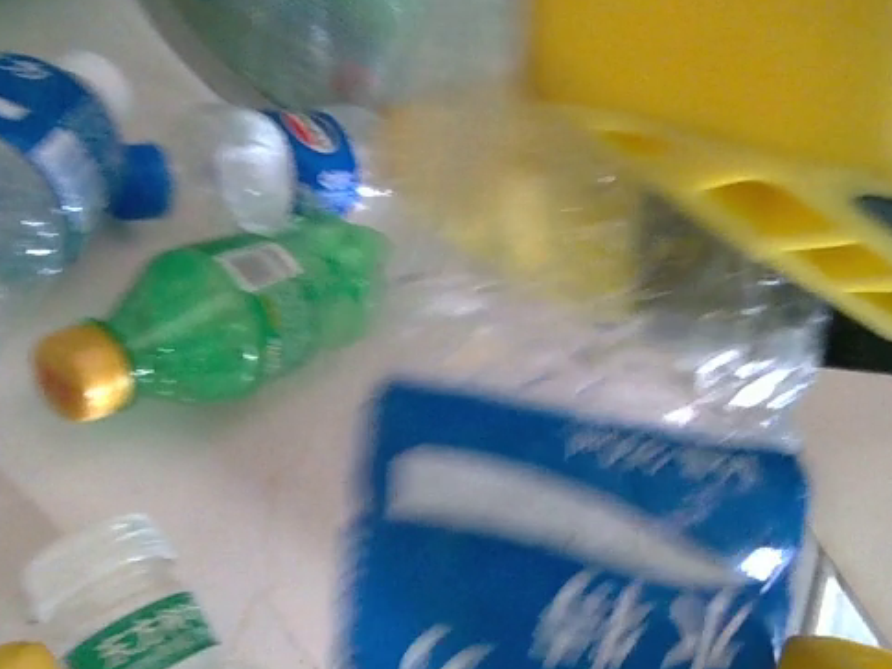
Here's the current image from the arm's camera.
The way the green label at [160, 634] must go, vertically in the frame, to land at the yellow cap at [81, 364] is up.
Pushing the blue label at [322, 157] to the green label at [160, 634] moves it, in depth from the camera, closer
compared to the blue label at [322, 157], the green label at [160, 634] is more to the left in this shot.
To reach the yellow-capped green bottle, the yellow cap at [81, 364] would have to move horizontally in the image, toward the right.
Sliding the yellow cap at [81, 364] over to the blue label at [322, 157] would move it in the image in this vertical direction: up.
